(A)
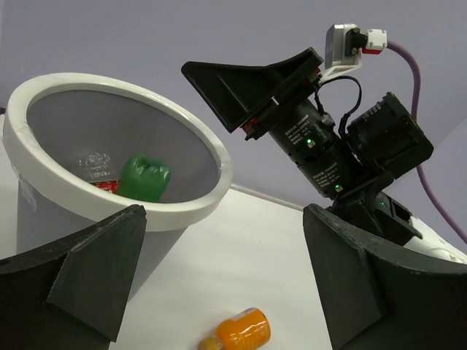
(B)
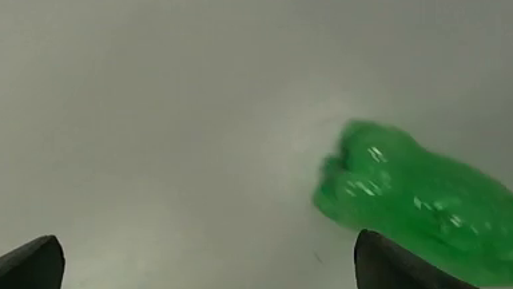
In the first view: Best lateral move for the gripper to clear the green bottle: right.
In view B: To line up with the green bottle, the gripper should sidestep right.
